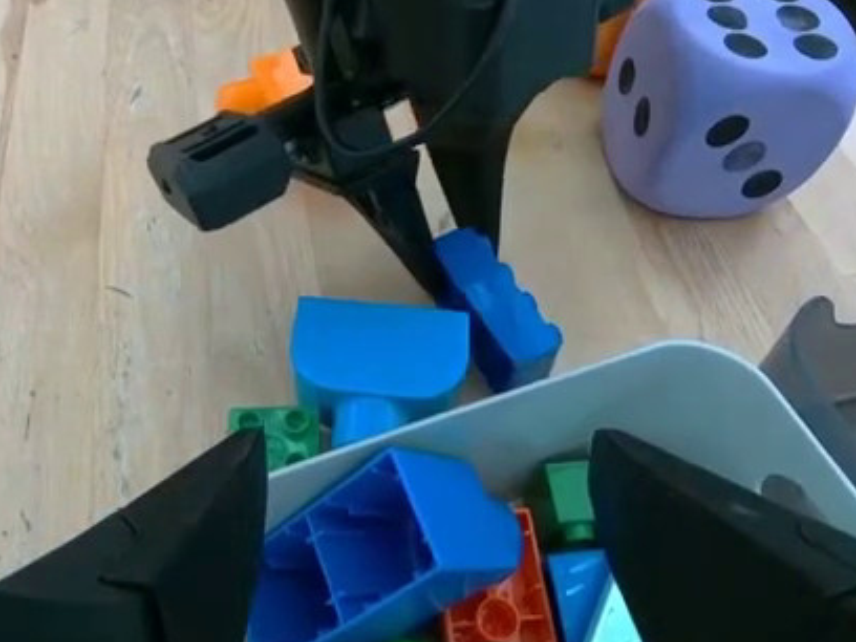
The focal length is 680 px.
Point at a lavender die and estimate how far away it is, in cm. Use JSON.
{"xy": [735, 87], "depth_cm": 25.7}
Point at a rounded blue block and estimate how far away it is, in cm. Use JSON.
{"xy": [376, 349], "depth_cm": 24.2}
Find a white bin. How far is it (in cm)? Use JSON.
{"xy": [680, 399], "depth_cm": 19.8}
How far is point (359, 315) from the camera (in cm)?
24.9
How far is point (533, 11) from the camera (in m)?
0.169
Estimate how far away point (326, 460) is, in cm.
16.5
